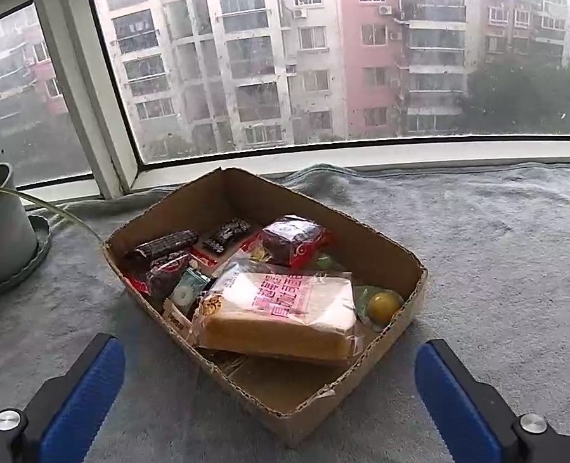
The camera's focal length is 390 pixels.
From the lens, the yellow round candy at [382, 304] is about 12in away.
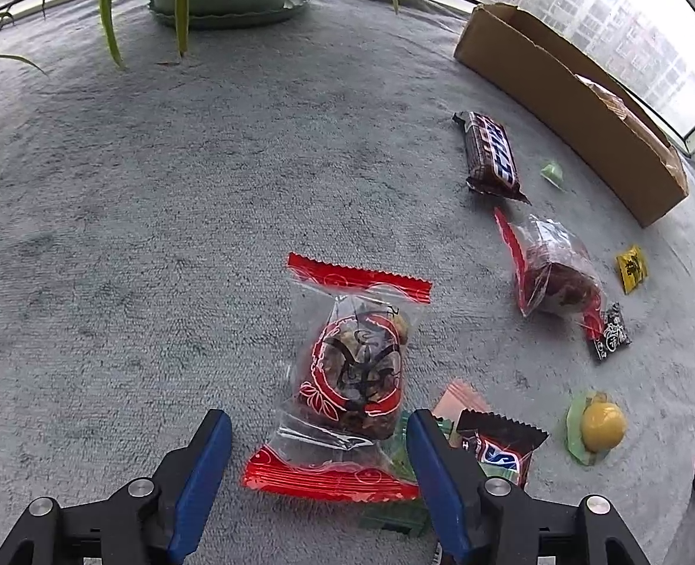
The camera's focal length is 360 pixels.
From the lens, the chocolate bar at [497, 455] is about 5in away.
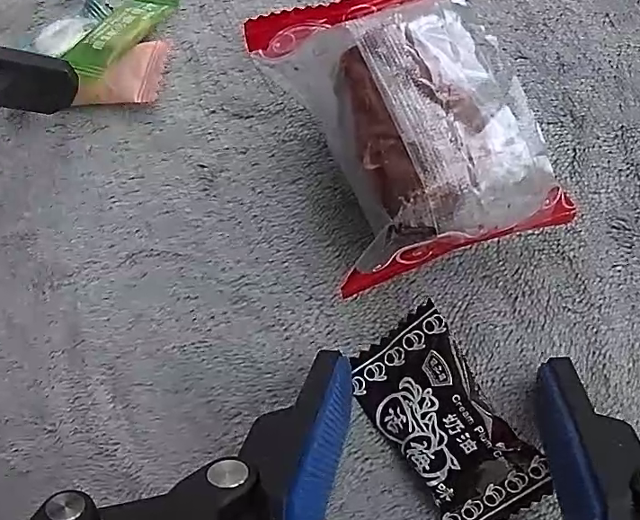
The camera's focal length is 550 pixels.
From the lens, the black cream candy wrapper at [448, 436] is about 5in away.
